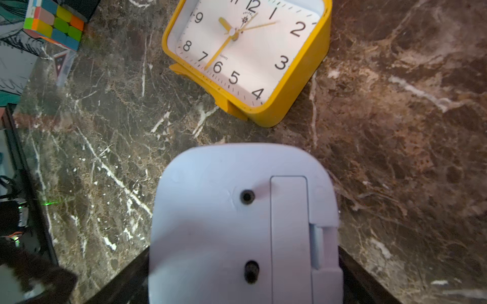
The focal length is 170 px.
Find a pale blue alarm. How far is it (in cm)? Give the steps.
Position in the image: (223, 223)
Edges: (152, 223), (338, 223)
Apparent size = 338 - 152 = 186 px
Real size: about 8.7 cm
Depth = focal length * real size / apparent size = 170 * 8.7 / 186 = 8.0 cm
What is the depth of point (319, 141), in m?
0.153
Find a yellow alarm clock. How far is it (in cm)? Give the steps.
Position in the image: (250, 52)
Edges: (176, 63), (320, 63)
Apparent size = 320 - 176 = 144 px
Real size: about 13.6 cm
Depth = focal length * real size / apparent size = 170 * 13.6 / 144 = 16.1 cm
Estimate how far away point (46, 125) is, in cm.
36.2
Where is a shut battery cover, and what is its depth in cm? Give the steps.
Position in the image: (288, 237)
Edges: (271, 241), (309, 240)
Apparent size = sqrt((309 - 271)^2 + (241 - 240)^2) = 38 px
Real size: about 1.7 cm
Depth = focal length * real size / apparent size = 170 * 1.7 / 38 = 7.6 cm
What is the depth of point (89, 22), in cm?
32.2
